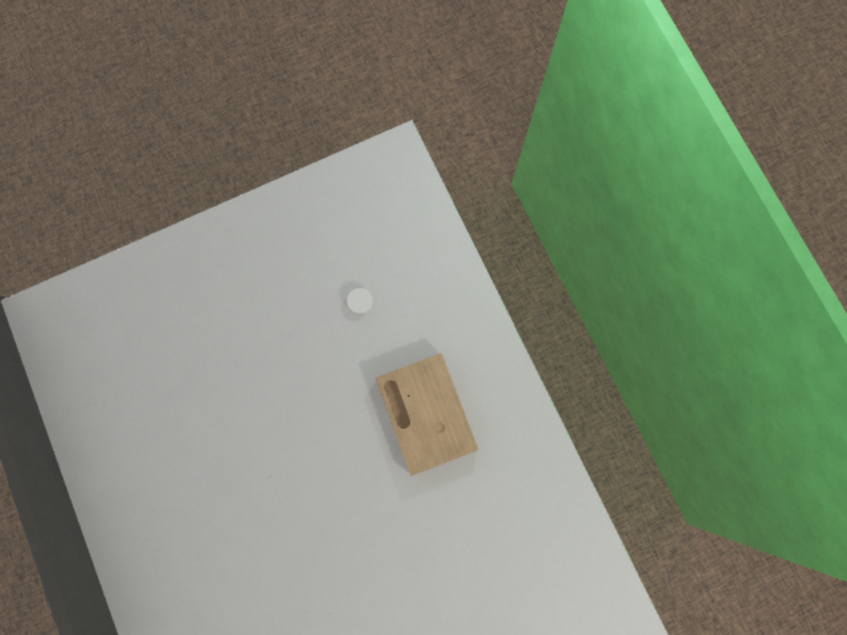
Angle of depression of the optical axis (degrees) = 80
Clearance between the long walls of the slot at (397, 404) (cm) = 2.3
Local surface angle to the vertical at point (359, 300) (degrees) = 90
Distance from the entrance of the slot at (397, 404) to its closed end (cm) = 2.3
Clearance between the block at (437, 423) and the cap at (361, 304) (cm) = 11.8
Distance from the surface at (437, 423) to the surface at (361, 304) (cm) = 24.8
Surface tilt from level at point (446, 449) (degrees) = 0
